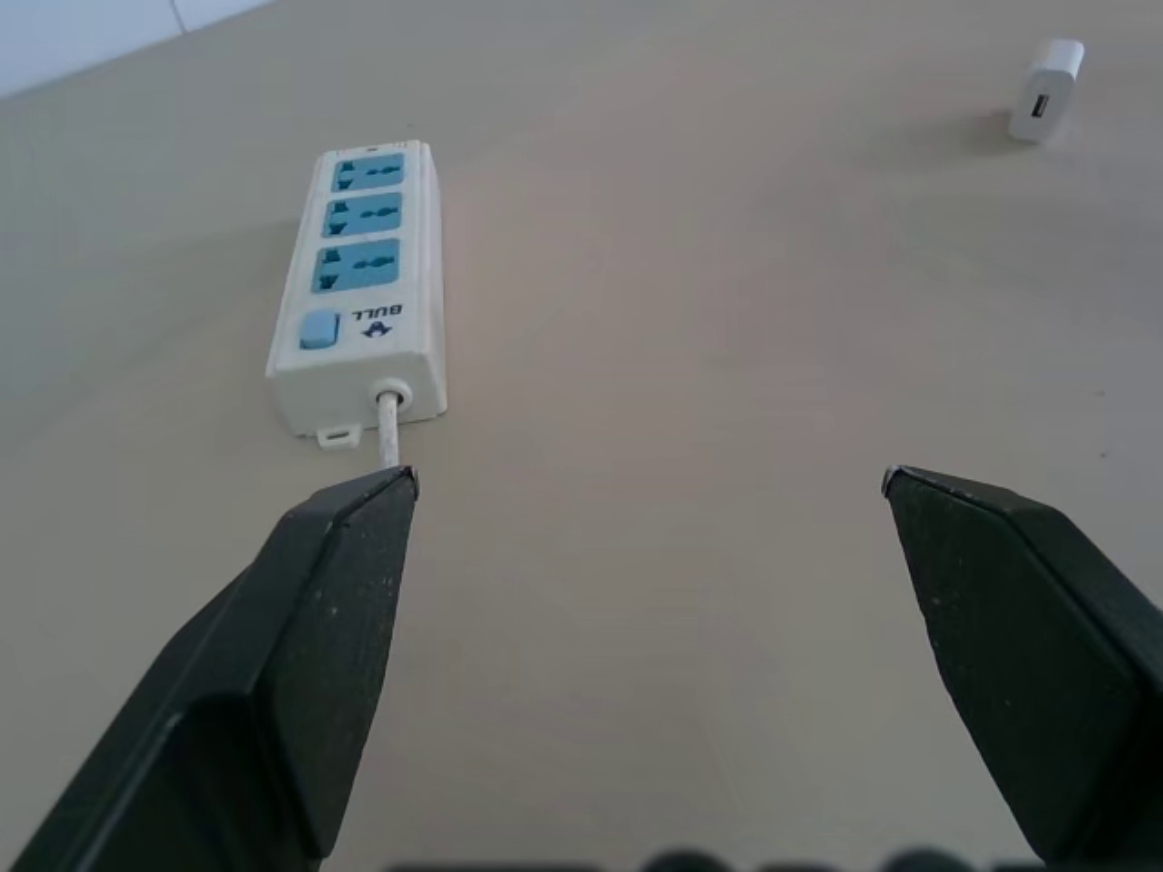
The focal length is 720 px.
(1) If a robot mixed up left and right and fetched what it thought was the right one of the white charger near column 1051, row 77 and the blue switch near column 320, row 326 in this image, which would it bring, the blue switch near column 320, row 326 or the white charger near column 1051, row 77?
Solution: The blue switch
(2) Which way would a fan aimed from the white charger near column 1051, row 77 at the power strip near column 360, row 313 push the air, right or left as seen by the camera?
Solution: Left
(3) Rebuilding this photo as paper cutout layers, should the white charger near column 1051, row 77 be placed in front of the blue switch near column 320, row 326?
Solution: No
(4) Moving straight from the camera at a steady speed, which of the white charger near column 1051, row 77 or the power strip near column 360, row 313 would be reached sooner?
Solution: The power strip
